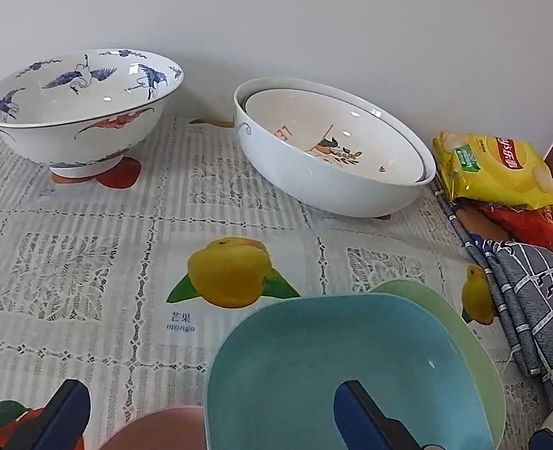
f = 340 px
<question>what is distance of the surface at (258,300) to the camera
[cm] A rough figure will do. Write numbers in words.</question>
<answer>twenty-one centimetres</answer>
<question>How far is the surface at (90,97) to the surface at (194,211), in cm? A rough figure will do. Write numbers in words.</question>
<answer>eighteen centimetres</answer>
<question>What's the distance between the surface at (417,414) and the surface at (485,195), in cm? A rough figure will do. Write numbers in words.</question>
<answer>thirty-one centimetres</answer>
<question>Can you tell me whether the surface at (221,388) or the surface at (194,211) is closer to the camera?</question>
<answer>the surface at (221,388)</answer>
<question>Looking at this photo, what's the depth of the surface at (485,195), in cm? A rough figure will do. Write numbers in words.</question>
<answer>thirty-six centimetres</answer>
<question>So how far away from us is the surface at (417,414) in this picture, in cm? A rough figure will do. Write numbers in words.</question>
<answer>fourteen centimetres</answer>
